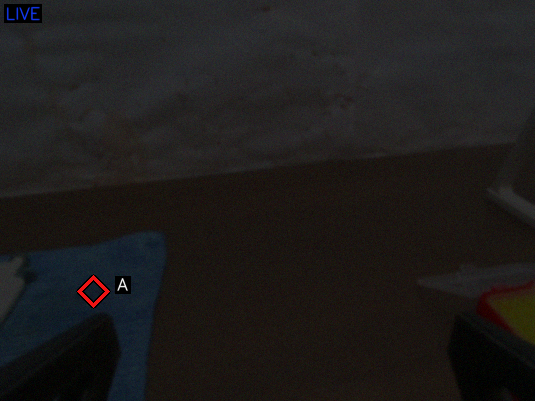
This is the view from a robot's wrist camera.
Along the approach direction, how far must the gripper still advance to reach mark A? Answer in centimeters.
20.4 centimeters
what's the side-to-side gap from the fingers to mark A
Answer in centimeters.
19.9 centimeters to the left
